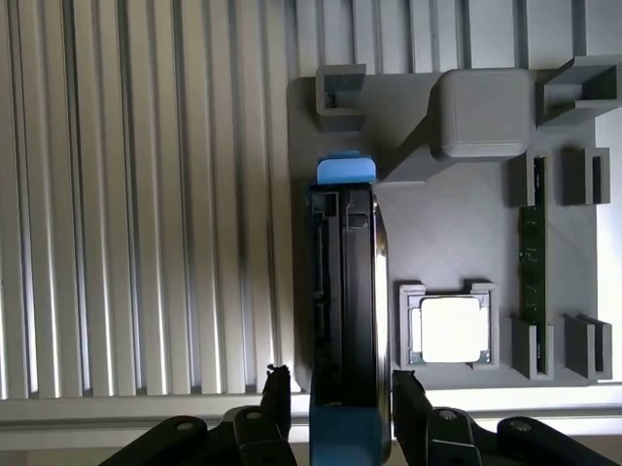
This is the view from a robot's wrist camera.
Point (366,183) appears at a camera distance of 10.7 cm.
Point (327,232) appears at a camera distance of 11.2 cm.
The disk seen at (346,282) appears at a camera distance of 11.1 cm.
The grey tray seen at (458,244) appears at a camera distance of 25.3 cm.
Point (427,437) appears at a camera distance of 8.9 cm.
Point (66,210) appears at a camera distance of 27.1 cm.
